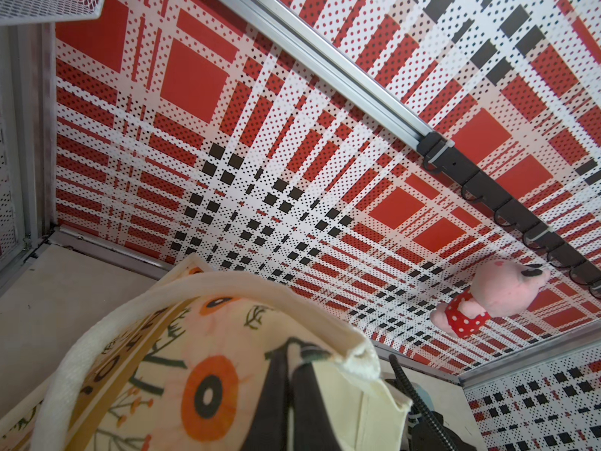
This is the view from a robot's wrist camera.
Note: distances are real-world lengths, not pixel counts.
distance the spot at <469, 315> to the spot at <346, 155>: 371 mm
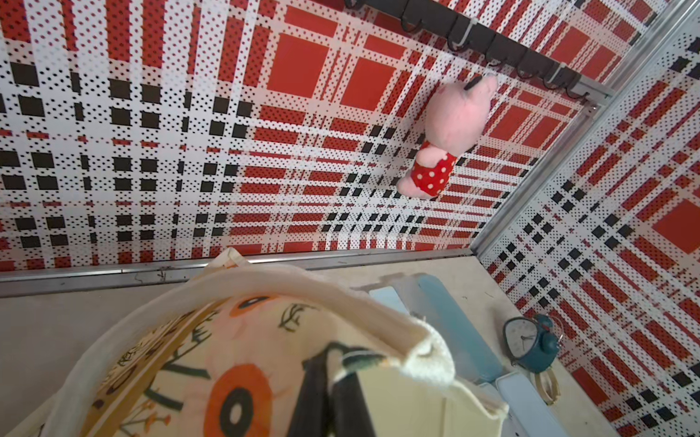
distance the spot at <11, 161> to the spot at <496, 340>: 845 mm
